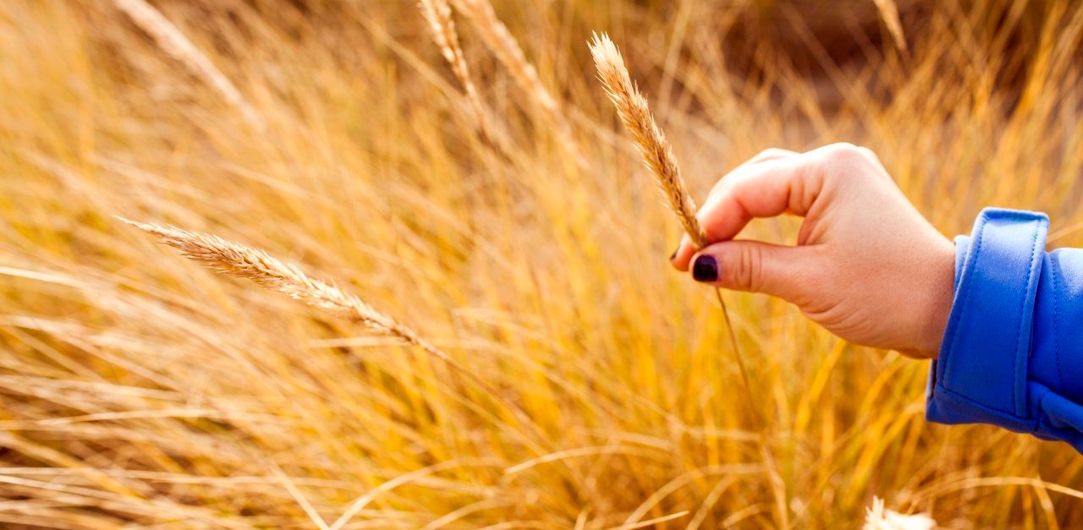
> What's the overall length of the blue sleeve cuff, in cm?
12.5
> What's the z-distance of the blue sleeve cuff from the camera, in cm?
53.4
